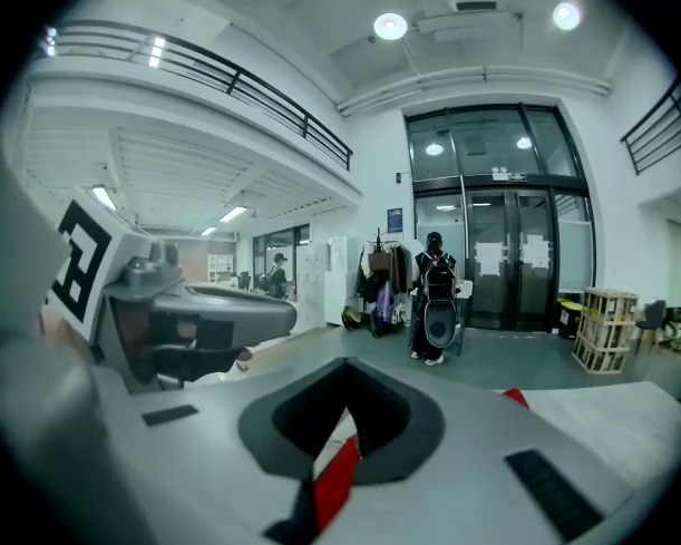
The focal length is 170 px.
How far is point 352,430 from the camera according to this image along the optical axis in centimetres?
30.2

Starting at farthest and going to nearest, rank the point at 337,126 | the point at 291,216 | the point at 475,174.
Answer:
1. the point at 291,216
2. the point at 337,126
3. the point at 475,174

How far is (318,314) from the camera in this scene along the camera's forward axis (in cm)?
334.0

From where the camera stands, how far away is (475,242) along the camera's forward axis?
7.852 ft

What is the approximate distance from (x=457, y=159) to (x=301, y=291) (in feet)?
13.572

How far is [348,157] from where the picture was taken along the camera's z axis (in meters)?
3.229

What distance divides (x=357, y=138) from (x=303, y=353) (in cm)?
436.8

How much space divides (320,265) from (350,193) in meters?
1.498

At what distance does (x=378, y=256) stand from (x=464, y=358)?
5.891 feet

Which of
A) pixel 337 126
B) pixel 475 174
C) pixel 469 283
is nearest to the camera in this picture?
pixel 469 283

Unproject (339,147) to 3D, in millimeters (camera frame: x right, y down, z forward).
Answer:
(-39, -2617, 3082)

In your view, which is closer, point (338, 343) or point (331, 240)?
point (338, 343)

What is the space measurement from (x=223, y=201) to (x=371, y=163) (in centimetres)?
302.2

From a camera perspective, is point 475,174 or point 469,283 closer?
point 469,283

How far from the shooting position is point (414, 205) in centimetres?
289.1

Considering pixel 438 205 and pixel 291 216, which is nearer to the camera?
pixel 438 205

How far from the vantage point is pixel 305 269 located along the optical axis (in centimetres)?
353.2

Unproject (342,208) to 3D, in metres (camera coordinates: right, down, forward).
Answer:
(0.044, -1.358, 3.478)

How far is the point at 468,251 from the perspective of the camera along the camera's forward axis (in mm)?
2462

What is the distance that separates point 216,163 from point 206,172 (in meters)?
0.344

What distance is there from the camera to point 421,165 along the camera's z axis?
283.2cm

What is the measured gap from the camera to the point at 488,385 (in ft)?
3.460

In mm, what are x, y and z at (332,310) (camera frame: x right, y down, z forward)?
(-148, 714, 3123)
